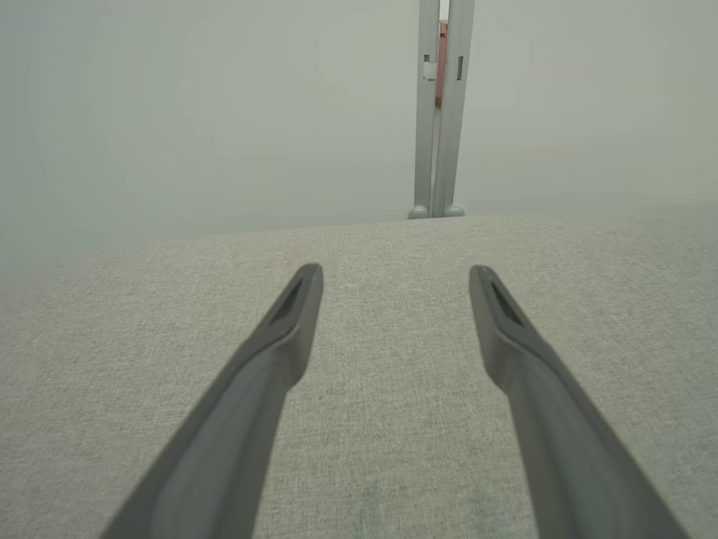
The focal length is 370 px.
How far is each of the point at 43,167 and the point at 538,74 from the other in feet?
2.734

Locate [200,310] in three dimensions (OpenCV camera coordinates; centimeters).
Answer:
(-11.6, 3.0, 27.7)

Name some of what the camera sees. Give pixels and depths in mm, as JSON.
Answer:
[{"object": "plain pale wall", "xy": [131, 113], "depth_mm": 576}]

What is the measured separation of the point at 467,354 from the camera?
8.73 inches

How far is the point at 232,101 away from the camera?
1.890ft

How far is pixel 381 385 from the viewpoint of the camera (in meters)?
0.209

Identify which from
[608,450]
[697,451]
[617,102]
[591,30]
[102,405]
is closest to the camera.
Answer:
[608,450]

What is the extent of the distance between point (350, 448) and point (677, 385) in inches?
7.39

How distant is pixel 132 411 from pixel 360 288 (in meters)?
0.160

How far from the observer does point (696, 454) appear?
16.3 cm

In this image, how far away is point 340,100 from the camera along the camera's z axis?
23.07 inches

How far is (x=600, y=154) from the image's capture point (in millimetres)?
654

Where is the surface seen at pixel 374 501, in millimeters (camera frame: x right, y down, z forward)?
(7, 102, 162)

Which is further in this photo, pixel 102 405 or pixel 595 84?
pixel 595 84

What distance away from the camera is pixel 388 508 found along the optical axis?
0.159 m

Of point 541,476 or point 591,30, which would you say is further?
point 591,30

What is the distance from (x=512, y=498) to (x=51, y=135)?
2.520 ft

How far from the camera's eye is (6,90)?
0.542 metres
